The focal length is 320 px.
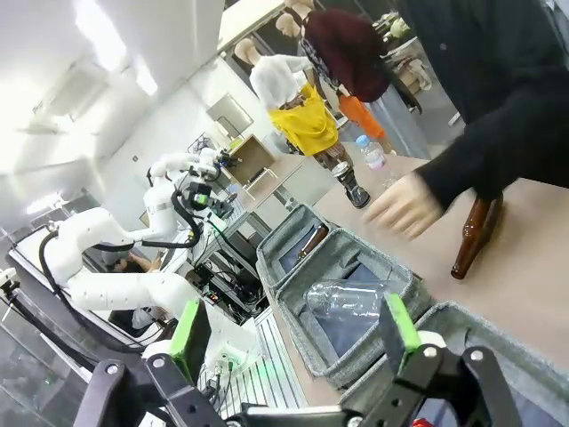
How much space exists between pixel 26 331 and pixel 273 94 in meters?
3.689

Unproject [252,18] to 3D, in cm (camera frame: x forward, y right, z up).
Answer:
(452.0, -53.1, 328.1)

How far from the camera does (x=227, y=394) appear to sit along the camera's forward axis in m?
0.915

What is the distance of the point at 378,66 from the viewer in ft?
5.849

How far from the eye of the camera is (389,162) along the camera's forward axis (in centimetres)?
98.8

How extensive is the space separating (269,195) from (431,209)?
1.821 metres

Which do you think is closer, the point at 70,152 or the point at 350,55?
the point at 350,55

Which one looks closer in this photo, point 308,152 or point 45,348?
point 308,152

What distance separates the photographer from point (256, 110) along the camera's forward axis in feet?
18.363

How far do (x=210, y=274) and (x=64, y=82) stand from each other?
84.57 inches

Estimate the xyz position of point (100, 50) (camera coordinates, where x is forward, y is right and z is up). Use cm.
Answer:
(230.5, -166.4, 154.0)

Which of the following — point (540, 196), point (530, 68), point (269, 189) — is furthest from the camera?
point (269, 189)

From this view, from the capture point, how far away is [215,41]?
4612 millimetres

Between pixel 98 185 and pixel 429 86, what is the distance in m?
5.625

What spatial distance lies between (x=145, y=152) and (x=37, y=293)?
10.481 ft

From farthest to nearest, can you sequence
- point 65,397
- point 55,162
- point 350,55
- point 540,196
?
point 55,162, point 65,397, point 350,55, point 540,196

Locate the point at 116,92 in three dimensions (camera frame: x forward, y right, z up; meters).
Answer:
(3.375, -2.053, 1.560)

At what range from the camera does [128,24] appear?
2.329 meters

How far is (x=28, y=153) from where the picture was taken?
2.500 m

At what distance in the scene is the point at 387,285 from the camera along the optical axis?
58.5 centimetres

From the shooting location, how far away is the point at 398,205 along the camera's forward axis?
0.438m

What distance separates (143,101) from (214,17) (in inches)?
66.37
